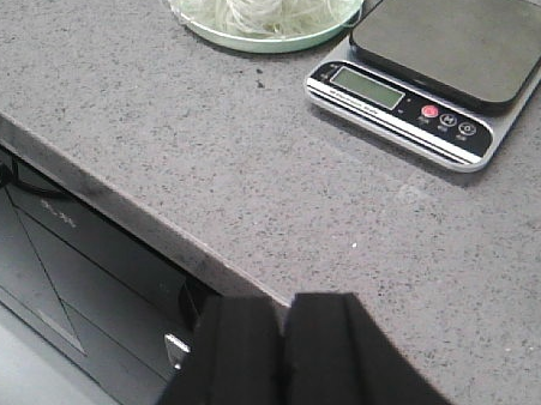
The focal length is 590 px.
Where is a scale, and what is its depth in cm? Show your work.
Position in the image: (438, 68)
Opposite edges: (360, 22), (525, 102)
Size in the image = √((525 - 360)² + (102 - 22)²) = 183 px
Real size ≈ 14.1 cm
Distance from the camera = focal length · real size / size in the image = 590 · 14.1 / 183 = 45.5 cm
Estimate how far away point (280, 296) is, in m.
0.357
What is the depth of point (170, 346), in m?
0.629
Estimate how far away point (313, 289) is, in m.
0.361
